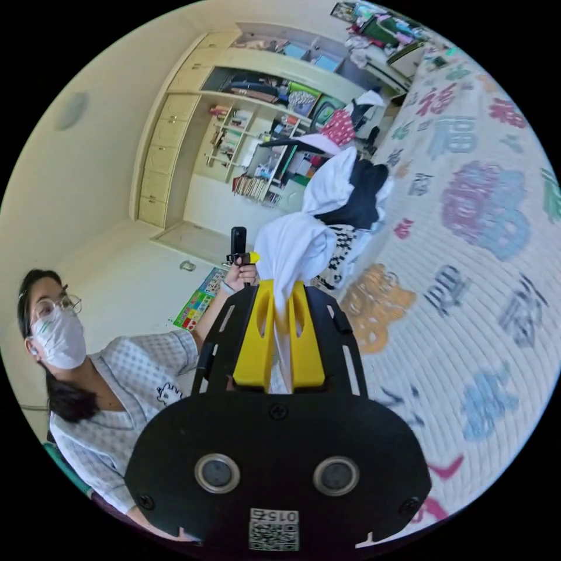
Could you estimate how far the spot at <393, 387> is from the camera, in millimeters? 197
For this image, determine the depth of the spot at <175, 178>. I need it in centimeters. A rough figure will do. 175
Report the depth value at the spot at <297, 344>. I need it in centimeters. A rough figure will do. 7
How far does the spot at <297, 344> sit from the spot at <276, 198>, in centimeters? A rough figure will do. 233
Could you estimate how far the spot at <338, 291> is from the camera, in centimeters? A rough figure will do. 46
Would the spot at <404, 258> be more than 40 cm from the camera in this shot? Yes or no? No.
